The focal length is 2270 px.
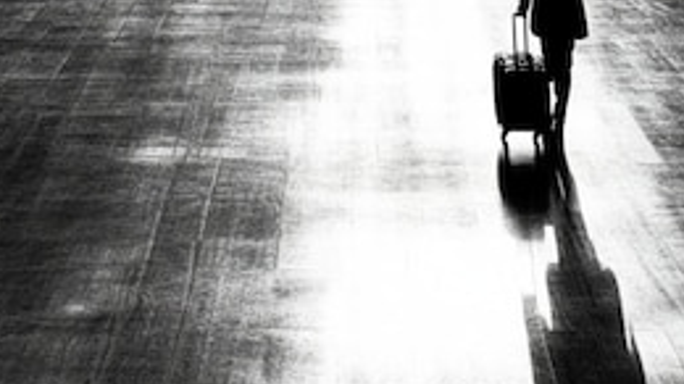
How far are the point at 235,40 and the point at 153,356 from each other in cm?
835

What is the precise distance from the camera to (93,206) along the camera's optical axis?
12.8 m

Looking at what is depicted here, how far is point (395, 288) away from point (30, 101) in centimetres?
529

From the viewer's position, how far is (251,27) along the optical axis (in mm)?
18778

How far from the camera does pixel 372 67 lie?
56.1ft

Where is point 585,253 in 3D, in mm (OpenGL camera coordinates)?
(1263, -320, -11821)

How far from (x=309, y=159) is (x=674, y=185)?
227 centimetres

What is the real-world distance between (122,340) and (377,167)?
12.6 feet

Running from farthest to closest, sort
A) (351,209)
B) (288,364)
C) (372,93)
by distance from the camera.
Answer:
(372,93) > (351,209) > (288,364)

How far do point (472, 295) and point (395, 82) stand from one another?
5.61m

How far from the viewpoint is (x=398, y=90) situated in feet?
53.2

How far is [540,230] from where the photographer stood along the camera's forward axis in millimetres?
12329

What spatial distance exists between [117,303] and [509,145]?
4206 millimetres

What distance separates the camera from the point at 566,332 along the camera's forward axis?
34.2ft

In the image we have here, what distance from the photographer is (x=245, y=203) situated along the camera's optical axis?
1288cm

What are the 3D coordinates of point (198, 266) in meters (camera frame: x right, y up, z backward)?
(-0.73, -0.38, -11.54)

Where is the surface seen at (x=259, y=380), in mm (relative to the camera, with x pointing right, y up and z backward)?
(-353, -800, -9691)

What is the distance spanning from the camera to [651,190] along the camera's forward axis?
43.4 ft

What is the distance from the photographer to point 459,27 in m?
18.8

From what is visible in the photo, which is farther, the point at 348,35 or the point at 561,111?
the point at 348,35

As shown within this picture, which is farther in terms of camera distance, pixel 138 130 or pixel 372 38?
pixel 372 38

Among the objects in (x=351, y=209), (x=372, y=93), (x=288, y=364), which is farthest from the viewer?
(x=372, y=93)

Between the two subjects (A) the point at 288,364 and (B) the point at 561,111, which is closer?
(A) the point at 288,364
